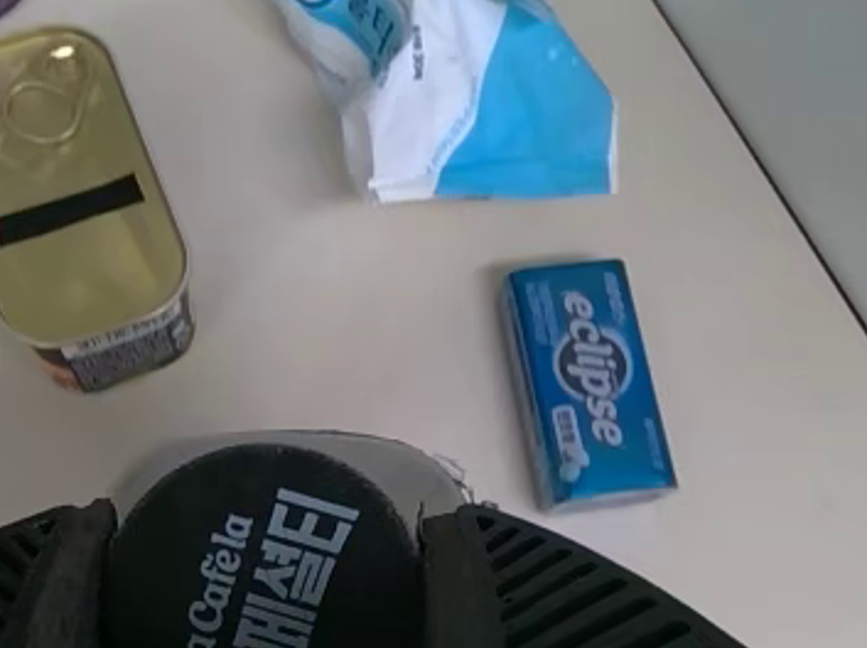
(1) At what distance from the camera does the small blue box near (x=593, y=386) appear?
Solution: 299 millimeters
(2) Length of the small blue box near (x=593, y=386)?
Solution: 78 millimeters
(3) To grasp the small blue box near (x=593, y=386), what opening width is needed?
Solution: 42 millimeters
